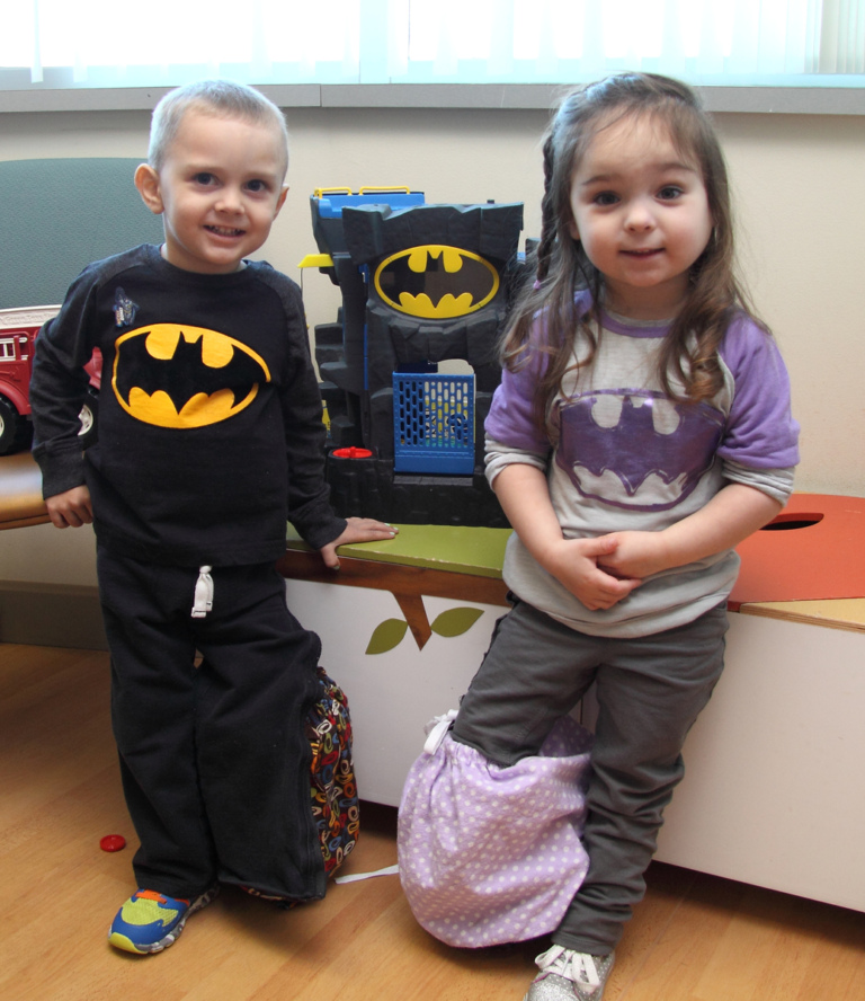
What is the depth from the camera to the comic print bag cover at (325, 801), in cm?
104.8
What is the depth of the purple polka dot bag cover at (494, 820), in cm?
93.3
